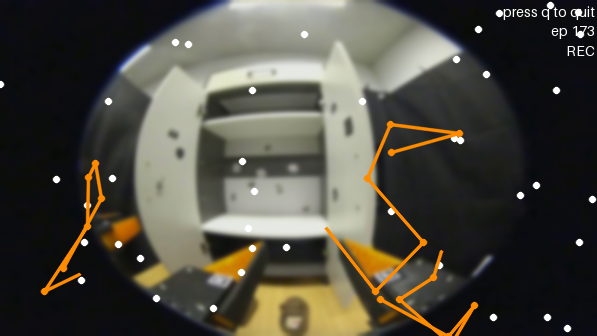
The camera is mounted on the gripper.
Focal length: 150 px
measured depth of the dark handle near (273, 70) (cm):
47.8
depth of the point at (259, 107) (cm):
73.6
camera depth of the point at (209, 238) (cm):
49.8
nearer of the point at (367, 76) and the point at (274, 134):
point at (274, 134)
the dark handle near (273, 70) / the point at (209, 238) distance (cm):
84.5
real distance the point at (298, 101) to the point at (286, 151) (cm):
31.4
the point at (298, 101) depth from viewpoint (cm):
69.7
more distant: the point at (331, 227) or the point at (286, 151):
point at (286, 151)
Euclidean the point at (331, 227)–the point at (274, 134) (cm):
57.5
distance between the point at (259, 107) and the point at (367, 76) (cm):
204.2
